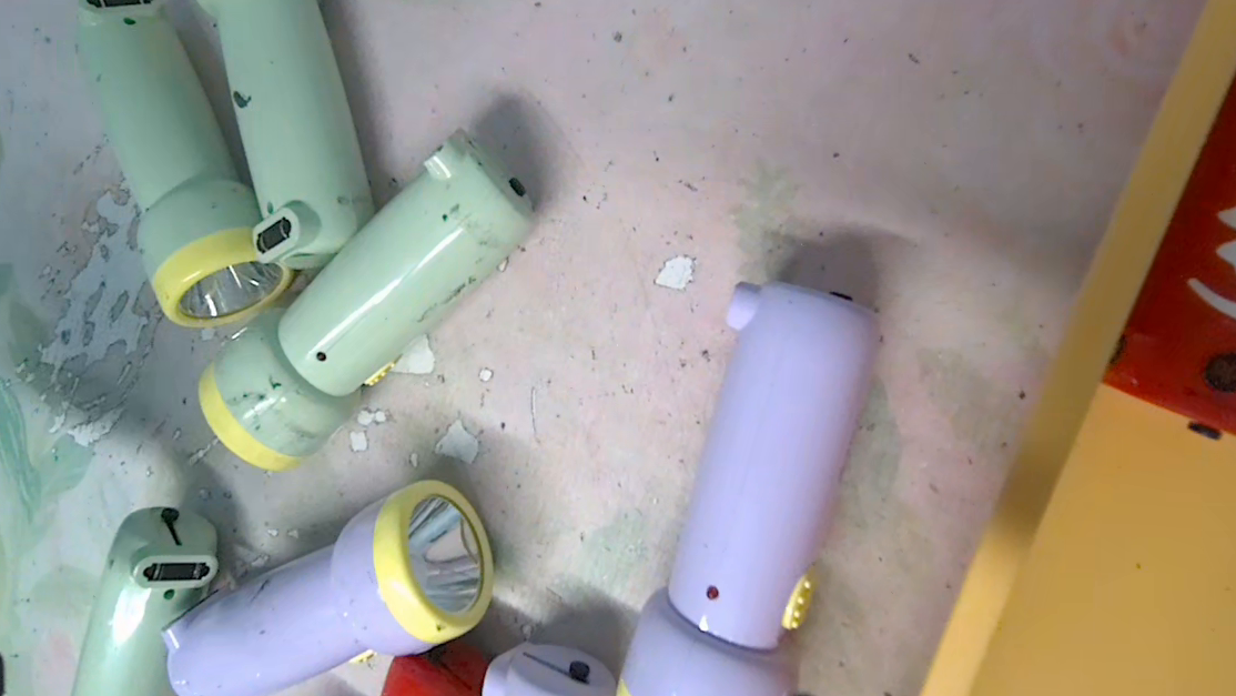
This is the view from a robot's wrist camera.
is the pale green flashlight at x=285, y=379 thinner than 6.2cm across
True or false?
True
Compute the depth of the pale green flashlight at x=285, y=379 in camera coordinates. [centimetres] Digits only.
23.9
